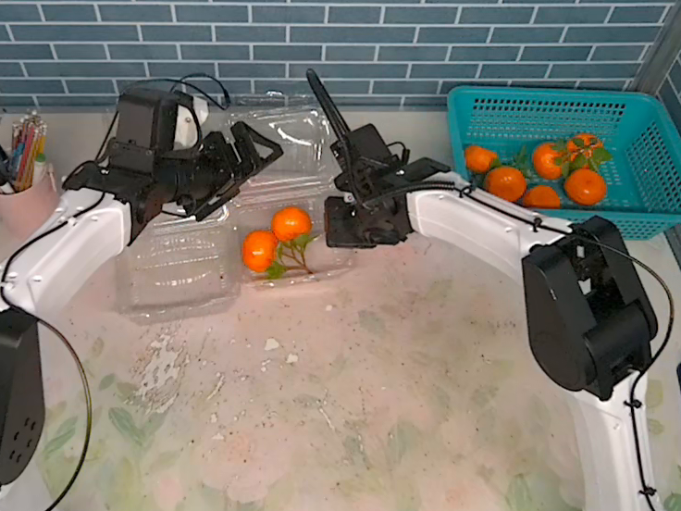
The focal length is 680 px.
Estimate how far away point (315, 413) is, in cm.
88.9
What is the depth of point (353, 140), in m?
0.82
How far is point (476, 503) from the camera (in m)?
0.82
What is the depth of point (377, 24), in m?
1.13
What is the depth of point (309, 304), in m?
0.99
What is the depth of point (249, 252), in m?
0.98
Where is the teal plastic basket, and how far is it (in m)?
(650, 190), 1.084 m
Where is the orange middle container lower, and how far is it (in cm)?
(586, 143), 110.3 cm
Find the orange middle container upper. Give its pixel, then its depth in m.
(546, 155), 1.098 m
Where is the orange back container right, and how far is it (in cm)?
(584, 186), 107.6 cm
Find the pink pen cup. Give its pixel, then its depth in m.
(16, 210), 1.009 m
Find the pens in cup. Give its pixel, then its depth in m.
(11, 169), 1.003 m
